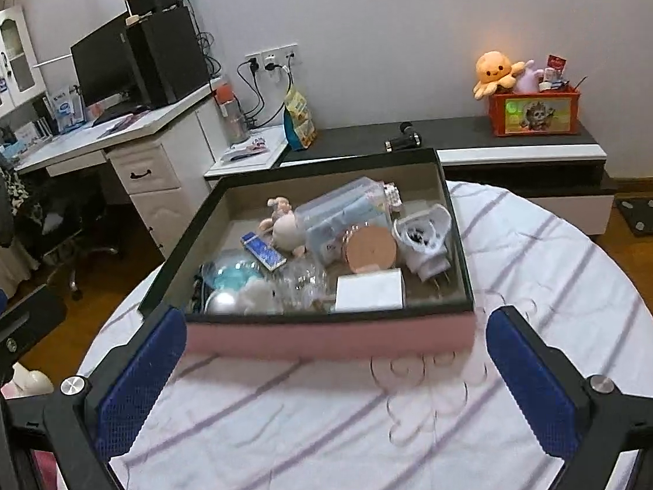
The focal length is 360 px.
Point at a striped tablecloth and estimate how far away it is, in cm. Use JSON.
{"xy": [341, 449], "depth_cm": 20.5}
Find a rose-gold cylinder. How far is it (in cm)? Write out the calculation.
Pixel: (370, 251)
Opposite edges: (343, 252), (396, 243)
Span in the image = √((396 - 343)² + (252 - 243)²) = 54 px
Actual span ≈ 4.5 cm
Depth = focal length · actual span / span in the image = 360 · 4.5 / 54 = 30.0 cm
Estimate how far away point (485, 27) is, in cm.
114.5
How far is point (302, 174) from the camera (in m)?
0.447
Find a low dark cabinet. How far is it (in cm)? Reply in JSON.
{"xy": [516, 146], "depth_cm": 108.9}
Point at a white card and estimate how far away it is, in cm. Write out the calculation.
Pixel: (370, 292)
Opposite edges: (336, 295), (404, 288)
Span in the image = √((404 - 336)² + (295 - 288)²) = 68 px
Actual span ≈ 5.0 cm
Depth = focal length · actual span / span in the image = 360 · 5.0 / 68 = 26.5 cm
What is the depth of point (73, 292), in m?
1.526
